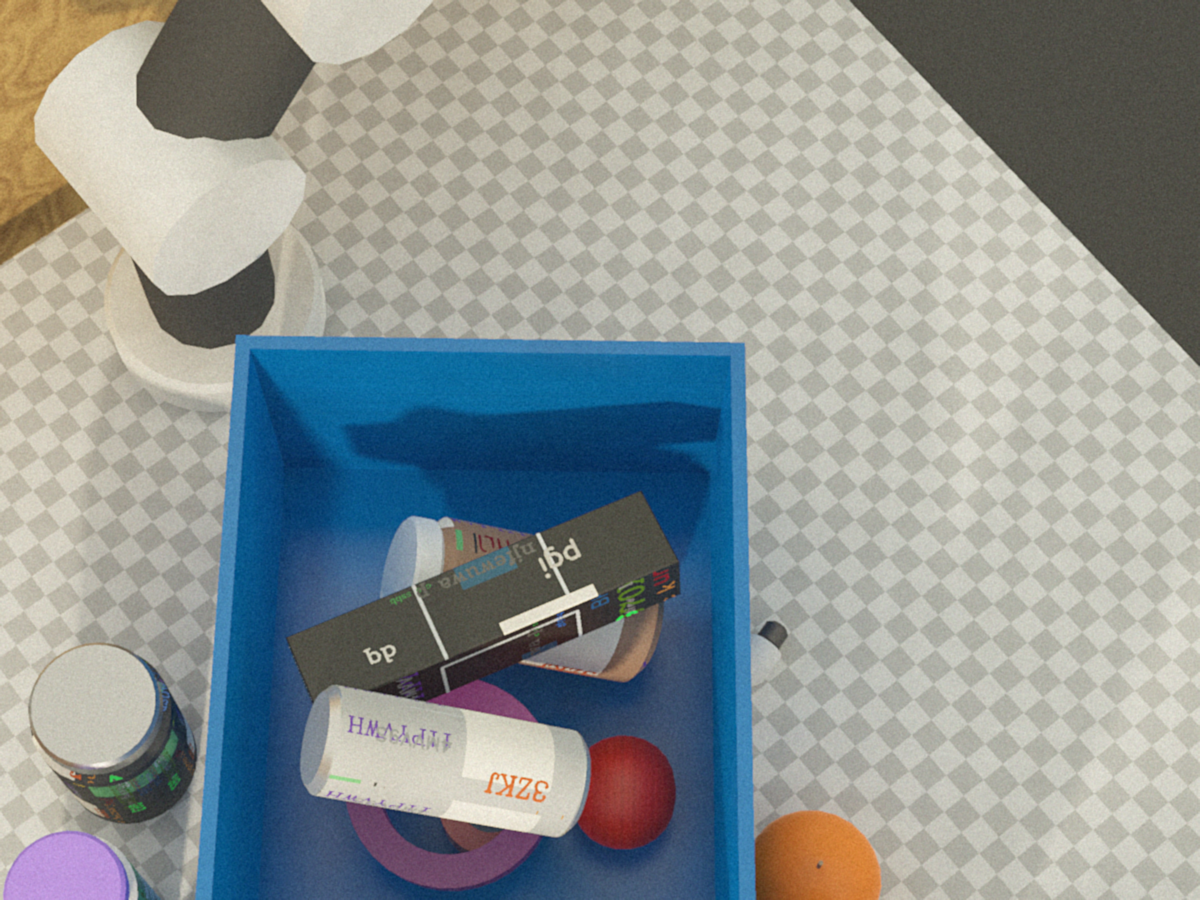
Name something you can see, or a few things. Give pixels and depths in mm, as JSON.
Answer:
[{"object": "plug", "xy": [766, 650], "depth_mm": 1266}, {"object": "jar", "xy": [112, 732], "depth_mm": 1141}]

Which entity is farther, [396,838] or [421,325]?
[421,325]

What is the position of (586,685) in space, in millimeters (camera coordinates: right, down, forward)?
(-8, 131, 1275)

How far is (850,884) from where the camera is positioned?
117.7 cm

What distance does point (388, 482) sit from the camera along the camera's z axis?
131.8 centimetres

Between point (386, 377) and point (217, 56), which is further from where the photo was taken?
point (386, 377)

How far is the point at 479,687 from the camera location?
47.67 inches

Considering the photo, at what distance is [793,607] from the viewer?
129.8 centimetres

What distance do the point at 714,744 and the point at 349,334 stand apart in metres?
0.328

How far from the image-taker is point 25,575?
1296 mm

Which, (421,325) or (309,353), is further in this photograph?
(421,325)

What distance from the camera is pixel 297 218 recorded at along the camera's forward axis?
1.383m

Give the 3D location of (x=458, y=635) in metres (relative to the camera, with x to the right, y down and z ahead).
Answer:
(-0.070, 0.092, 1.137)

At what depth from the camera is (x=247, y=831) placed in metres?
1.181

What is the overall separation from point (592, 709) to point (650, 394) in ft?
0.605

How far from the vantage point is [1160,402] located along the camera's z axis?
134.9 cm

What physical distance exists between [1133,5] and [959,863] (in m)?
1.550

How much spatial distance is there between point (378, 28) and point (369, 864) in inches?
17.58
